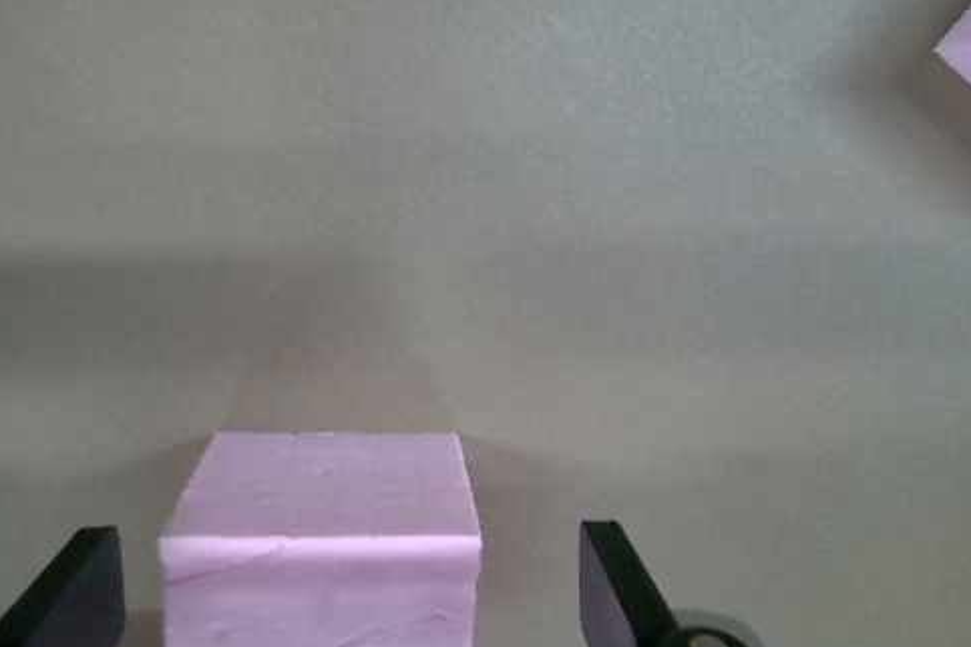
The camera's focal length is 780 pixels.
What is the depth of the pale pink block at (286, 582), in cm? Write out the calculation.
Physical size ≈ 5.7 cm
Endpoints: (163, 582), (477, 582)
Size in the image = 477 − 163 = 314 px
Depth = focal length × physical size ÷ size in the image = 780 × 5.7 ÷ 314 = 14.2 cm
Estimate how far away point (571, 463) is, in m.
0.207
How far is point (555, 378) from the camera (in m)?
0.204
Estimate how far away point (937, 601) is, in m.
0.214
